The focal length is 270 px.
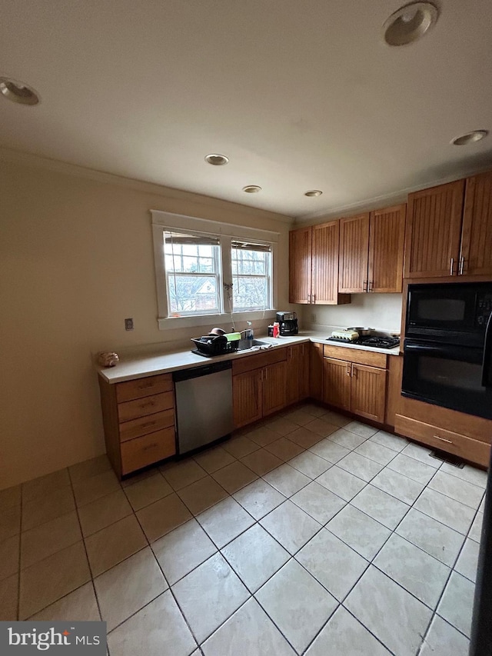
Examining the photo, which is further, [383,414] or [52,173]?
[383,414]

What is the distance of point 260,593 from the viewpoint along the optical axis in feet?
4.38

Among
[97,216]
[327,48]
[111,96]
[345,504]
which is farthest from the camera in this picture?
[97,216]

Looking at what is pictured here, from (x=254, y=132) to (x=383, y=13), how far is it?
0.88 m

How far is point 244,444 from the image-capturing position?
2658mm

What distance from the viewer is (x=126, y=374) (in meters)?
2.04

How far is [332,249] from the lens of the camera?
10.9 ft

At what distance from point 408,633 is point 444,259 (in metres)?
2.37

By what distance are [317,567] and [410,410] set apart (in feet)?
5.49

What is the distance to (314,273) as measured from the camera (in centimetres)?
358

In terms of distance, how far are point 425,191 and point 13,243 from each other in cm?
331

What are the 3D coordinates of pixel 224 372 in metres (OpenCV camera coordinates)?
(-0.20, 0.43, 2.58)

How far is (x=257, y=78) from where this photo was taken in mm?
1301

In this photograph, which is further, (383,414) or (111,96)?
(383,414)

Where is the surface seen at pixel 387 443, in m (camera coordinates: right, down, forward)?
(1.38, 1.12, 2.62)

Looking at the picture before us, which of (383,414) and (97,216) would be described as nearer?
(97,216)

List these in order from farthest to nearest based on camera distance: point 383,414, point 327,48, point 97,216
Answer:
1. point 383,414
2. point 97,216
3. point 327,48

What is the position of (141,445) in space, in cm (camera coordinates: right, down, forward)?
(-84, 94, 216)

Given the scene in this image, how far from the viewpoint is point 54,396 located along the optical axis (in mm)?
2234

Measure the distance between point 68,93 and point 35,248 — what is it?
1160 mm

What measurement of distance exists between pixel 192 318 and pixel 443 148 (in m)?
2.57

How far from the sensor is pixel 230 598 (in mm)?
1315

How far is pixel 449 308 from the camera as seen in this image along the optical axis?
2.22m
